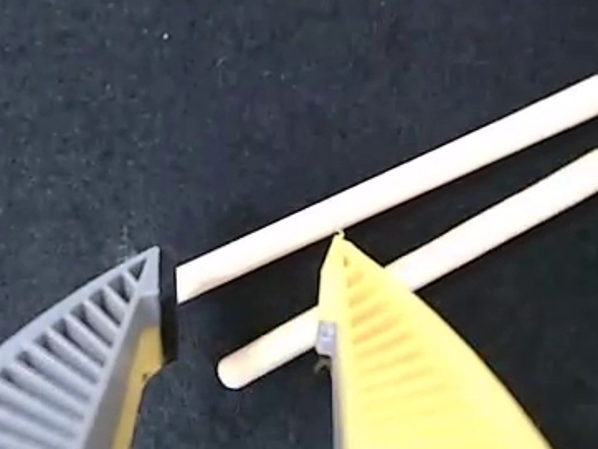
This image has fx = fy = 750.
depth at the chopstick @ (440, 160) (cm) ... 12.8
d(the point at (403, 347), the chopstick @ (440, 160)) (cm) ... 4.4
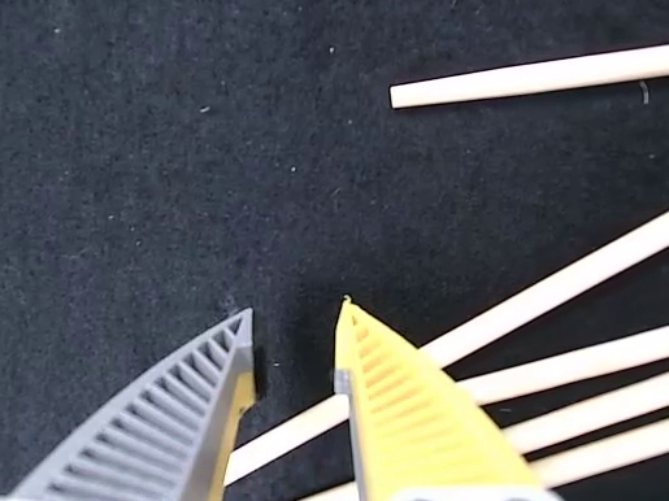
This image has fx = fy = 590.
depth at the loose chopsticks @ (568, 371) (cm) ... 12.9
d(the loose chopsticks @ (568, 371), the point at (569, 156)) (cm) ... 4.5
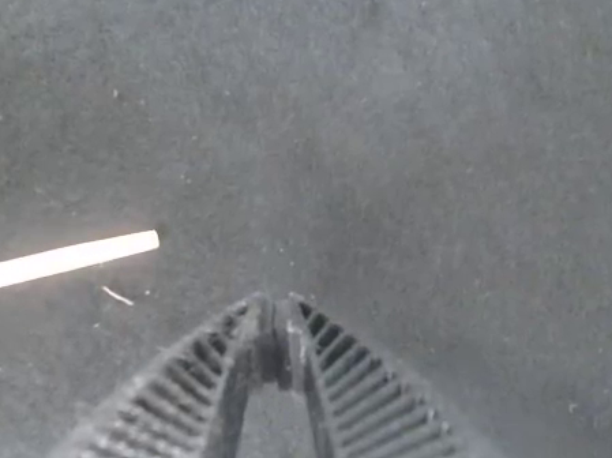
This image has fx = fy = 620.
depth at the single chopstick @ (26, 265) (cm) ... 15.6
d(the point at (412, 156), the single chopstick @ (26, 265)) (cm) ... 10.0
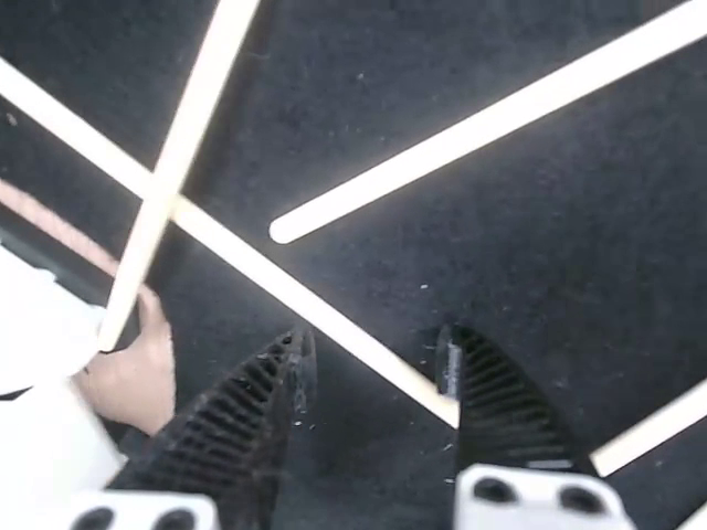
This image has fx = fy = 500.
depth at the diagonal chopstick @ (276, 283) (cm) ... 11.7
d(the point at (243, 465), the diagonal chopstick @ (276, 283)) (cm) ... 4.4
